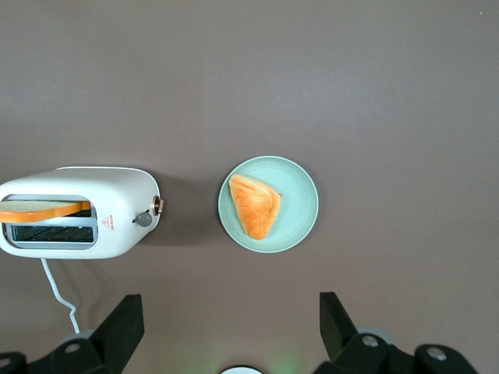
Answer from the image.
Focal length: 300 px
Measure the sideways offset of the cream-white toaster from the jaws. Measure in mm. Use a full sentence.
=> The left-right offset of the cream-white toaster with respect to the end effector is 199 mm left.
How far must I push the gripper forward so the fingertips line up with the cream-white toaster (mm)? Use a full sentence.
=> For the fingertips to be even with the cream-white toaster, the arm must advance 303 mm.
